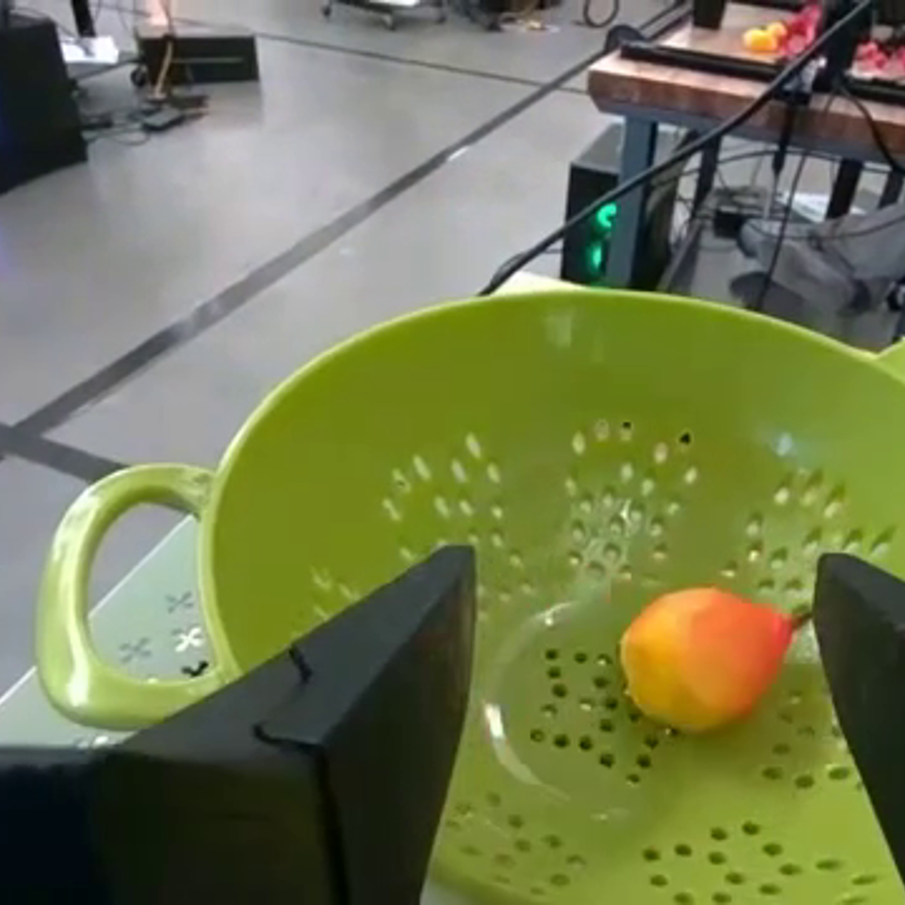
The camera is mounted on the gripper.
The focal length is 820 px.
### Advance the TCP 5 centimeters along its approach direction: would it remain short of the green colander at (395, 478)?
yes

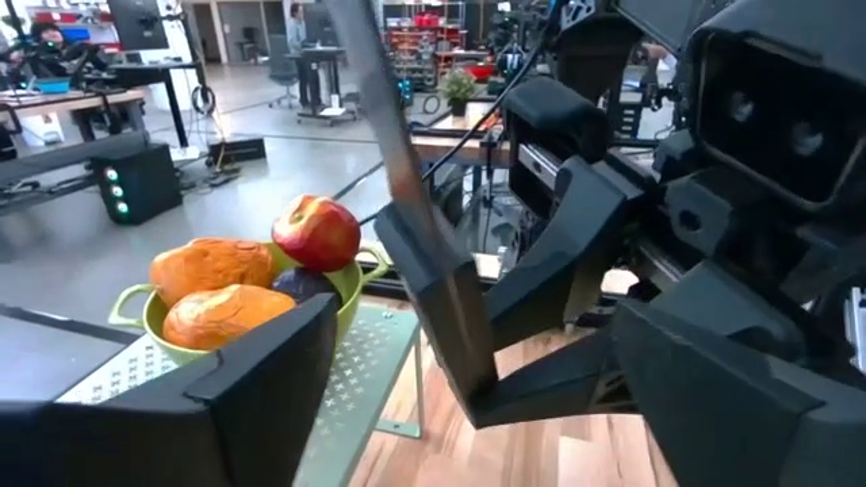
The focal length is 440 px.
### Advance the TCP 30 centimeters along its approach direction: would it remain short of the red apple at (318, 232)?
no

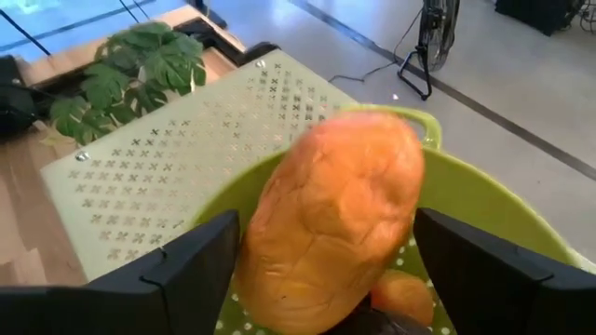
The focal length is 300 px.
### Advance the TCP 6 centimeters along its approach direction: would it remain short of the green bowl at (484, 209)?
no

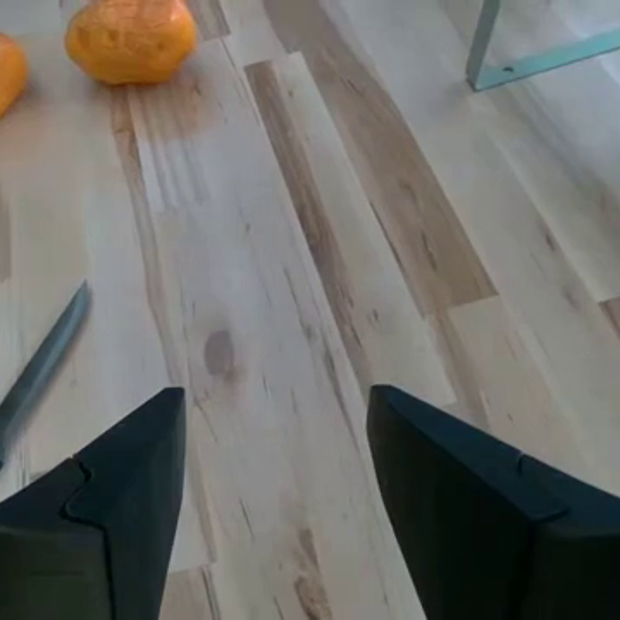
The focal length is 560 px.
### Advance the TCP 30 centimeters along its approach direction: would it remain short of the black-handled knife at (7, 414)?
no

